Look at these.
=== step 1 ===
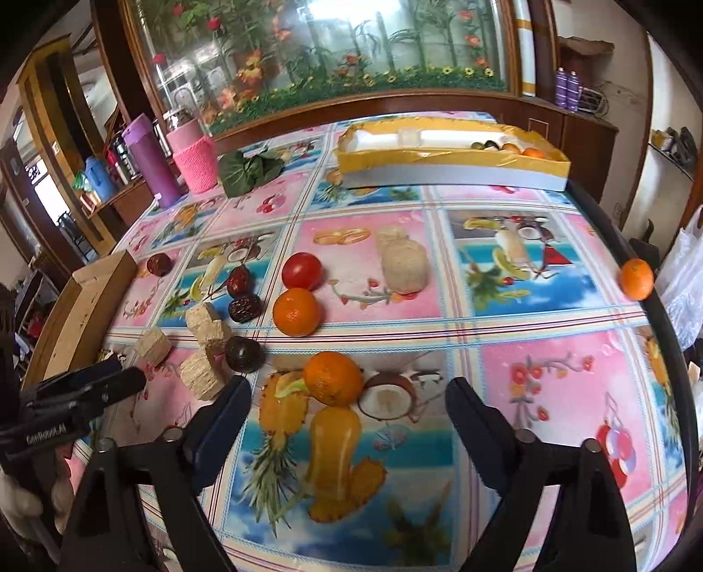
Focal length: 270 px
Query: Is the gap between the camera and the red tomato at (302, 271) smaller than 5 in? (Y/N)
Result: N.
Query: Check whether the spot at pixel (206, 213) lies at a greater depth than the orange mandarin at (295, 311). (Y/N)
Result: Y.
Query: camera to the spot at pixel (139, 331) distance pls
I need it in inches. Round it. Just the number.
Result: 9
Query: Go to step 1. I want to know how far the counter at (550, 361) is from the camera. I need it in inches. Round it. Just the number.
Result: 5
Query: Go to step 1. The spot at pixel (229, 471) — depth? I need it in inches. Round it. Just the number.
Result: 5
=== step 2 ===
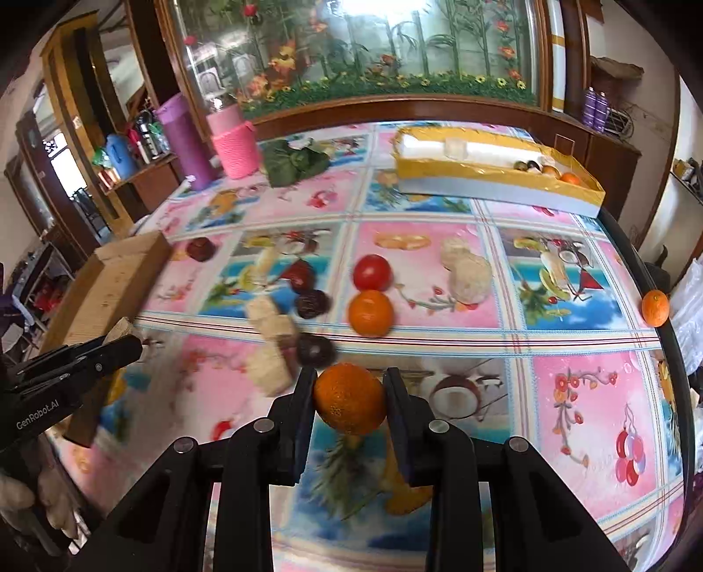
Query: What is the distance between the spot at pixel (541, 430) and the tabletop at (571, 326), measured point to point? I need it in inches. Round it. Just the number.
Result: 4
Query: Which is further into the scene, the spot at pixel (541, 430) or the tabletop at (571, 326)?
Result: tabletop at (571, 326)
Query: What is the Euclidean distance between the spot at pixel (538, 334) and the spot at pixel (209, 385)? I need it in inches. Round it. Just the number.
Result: 10
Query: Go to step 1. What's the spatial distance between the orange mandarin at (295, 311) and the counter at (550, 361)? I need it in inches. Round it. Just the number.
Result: 7
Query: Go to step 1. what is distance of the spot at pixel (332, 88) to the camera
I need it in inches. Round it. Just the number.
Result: 38
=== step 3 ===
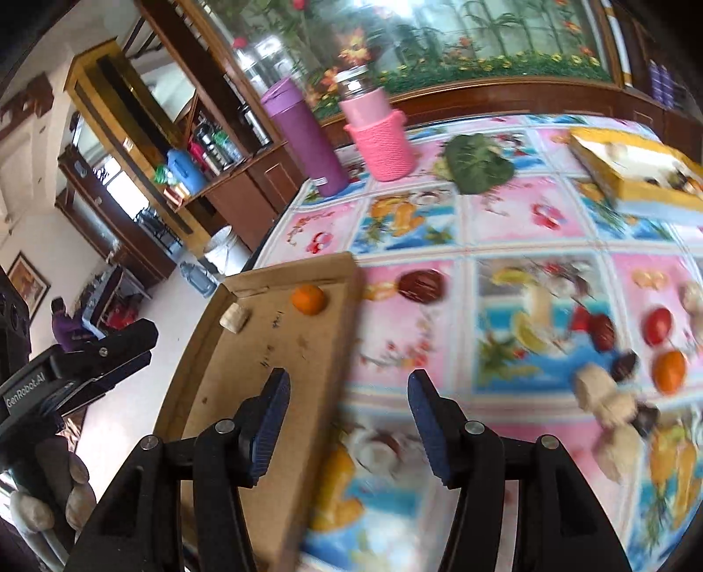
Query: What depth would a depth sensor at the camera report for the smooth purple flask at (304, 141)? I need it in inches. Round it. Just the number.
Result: 15
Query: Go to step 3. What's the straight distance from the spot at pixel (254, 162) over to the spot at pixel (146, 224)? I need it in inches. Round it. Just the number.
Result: 132
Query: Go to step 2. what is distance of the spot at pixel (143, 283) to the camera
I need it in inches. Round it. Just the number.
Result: 10
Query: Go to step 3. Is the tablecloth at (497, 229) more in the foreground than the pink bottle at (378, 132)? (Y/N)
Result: Y.
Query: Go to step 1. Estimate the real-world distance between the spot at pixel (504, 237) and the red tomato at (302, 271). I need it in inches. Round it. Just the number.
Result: 7
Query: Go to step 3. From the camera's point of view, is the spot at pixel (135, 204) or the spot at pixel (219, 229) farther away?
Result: spot at pixel (135, 204)
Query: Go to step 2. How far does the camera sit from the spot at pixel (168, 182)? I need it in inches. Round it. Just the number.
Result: 48
